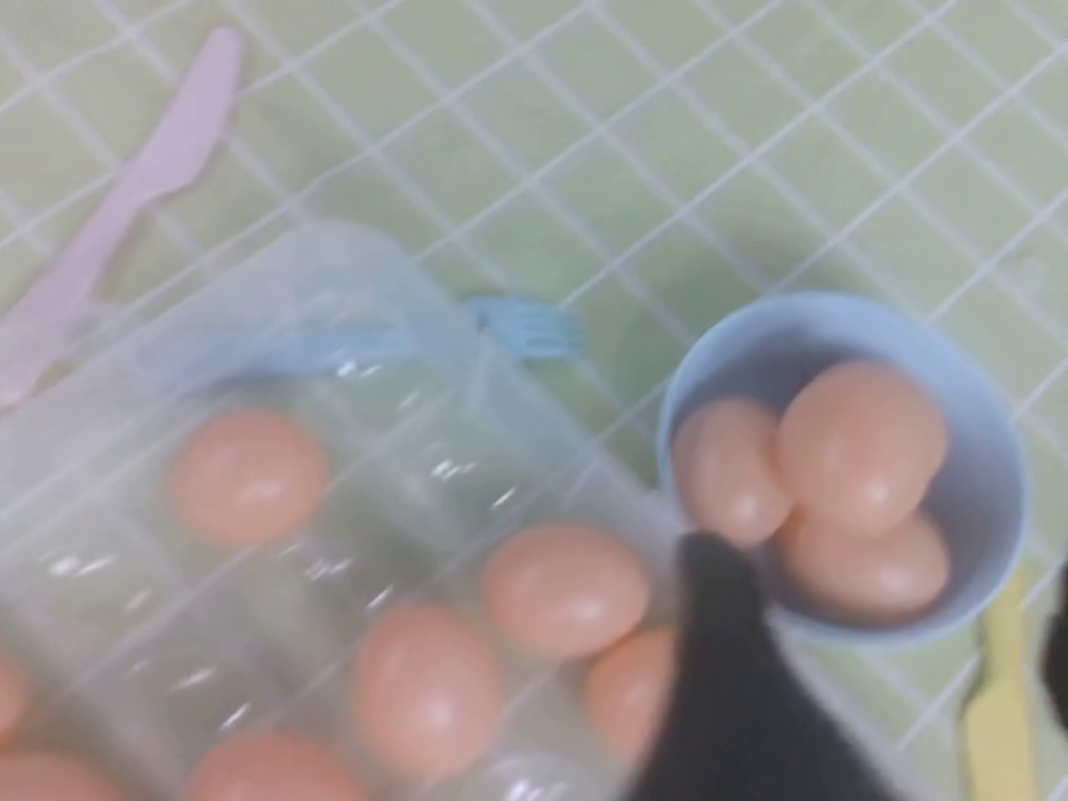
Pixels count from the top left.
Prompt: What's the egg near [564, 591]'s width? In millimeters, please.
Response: ~45 millimeters.

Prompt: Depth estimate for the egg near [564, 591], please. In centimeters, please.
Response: ~30.8 centimeters.

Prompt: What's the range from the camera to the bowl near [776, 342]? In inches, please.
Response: ~13.9 inches.

